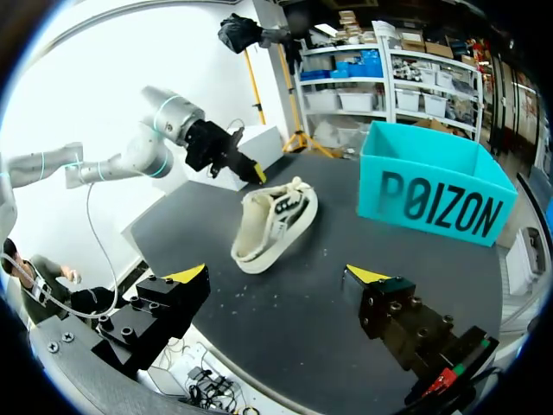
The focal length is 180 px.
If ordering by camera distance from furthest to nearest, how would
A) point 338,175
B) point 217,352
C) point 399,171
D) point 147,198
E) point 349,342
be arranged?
1. point 147,198
2. point 217,352
3. point 338,175
4. point 399,171
5. point 349,342

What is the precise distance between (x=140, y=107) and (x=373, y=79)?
2.15 meters

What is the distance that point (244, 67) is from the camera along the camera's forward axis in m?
1.77

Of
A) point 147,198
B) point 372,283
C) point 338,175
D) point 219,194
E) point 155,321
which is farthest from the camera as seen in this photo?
point 147,198

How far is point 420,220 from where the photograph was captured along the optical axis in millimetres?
301

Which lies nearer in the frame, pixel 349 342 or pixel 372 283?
pixel 372 283

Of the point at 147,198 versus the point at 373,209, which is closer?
the point at 373,209

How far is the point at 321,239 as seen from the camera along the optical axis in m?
0.37

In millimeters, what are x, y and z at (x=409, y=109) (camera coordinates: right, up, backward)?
(1459, 1063, -1415)

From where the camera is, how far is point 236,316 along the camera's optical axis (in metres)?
0.27

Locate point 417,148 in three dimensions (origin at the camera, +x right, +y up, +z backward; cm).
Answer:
(44.1, 18.1, -43.1)

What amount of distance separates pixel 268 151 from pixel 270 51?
80.21 inches

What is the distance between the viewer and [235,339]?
0.777ft

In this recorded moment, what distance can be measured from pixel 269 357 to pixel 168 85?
6.561 feet

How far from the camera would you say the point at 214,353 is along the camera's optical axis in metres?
0.74

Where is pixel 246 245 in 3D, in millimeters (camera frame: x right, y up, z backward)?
(-61, -79, -347)

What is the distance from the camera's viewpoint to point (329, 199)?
47.5cm

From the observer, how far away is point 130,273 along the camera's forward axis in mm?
1251

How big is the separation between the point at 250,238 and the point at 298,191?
15.7cm

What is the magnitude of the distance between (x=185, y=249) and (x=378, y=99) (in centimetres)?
230.2

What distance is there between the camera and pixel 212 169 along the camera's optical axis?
1.221ft

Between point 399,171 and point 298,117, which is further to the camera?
point 298,117

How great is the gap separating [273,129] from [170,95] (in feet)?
1.46
